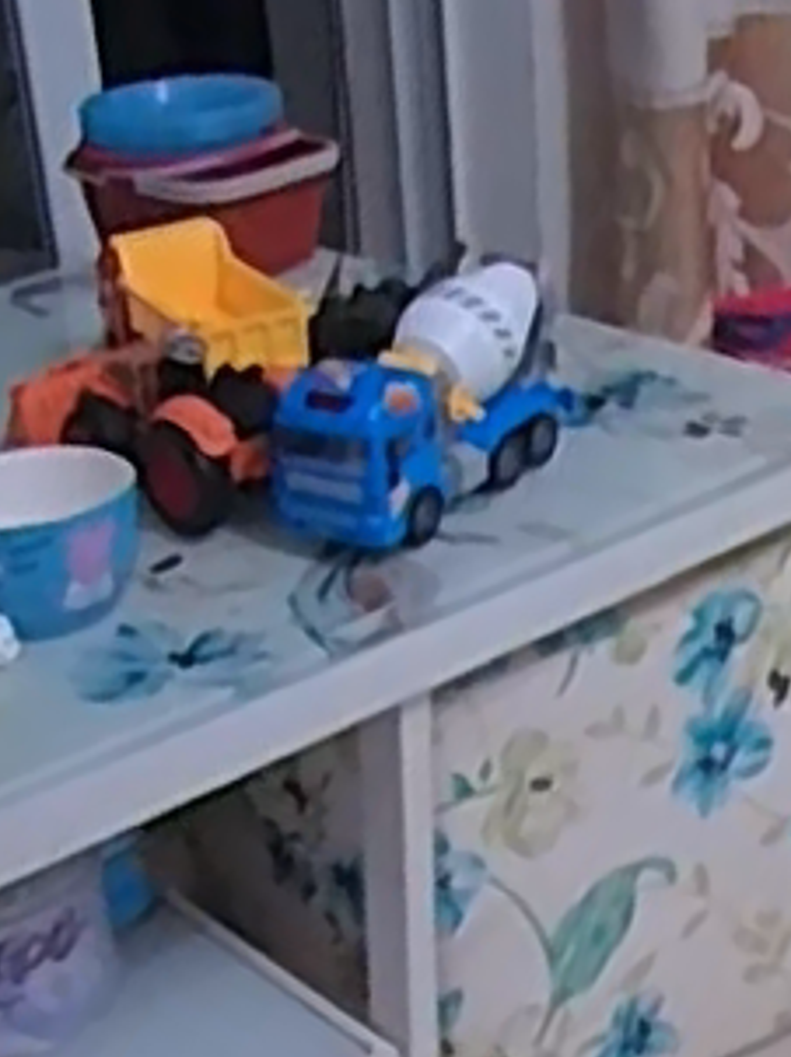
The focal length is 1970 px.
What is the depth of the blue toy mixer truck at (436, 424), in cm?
109.4
